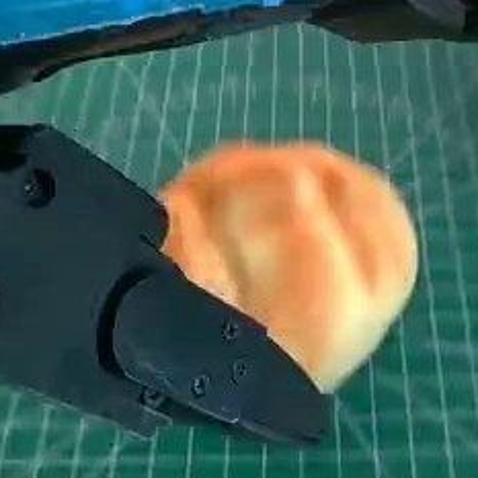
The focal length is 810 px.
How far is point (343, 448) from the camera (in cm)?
21.0
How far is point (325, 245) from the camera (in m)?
0.199
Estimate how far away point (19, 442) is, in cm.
20.7
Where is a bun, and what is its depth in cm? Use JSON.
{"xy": [294, 257], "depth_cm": 19.5}
